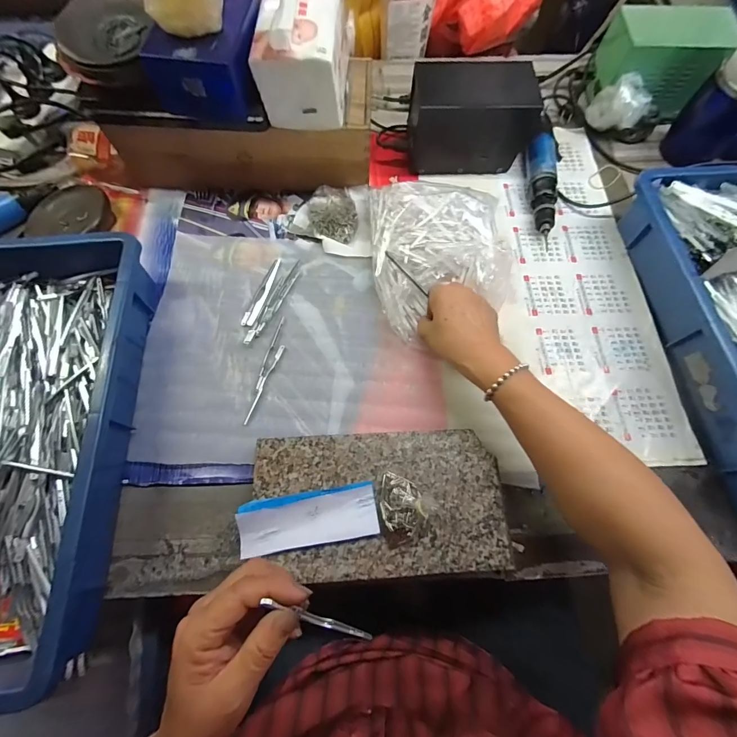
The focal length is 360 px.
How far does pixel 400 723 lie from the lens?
283mm

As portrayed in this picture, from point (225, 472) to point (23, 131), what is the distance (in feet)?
1.996

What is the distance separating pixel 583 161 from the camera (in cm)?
57.3

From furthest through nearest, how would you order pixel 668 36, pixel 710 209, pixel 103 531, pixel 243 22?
pixel 668 36 → pixel 710 209 → pixel 243 22 → pixel 103 531

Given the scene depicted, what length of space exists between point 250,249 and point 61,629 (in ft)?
1.422

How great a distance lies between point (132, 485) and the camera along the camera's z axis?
387 mm

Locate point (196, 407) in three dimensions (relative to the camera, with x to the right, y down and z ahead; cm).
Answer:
(-19.6, 4.5, 41.3)

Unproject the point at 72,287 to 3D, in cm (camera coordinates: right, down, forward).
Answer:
(-36.4, -10.0, 44.6)

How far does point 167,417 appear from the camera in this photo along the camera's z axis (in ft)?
1.315

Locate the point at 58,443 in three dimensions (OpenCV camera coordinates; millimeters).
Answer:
(-322, 78, 377)

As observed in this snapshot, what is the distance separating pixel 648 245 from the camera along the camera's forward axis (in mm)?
458

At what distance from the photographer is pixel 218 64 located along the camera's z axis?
357 mm

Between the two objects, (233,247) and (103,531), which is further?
(233,247)

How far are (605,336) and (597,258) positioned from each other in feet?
0.405

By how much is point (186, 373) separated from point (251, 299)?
0.123m

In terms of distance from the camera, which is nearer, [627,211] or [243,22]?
[243,22]

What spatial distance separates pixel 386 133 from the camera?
0.574 meters

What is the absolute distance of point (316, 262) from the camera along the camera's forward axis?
49.2cm

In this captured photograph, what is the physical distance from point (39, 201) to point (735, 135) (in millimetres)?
976

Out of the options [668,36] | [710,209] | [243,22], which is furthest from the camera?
[668,36]

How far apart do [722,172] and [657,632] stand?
0.563 meters

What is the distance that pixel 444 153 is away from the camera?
0.541m

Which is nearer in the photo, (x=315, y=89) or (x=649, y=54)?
(x=315, y=89)
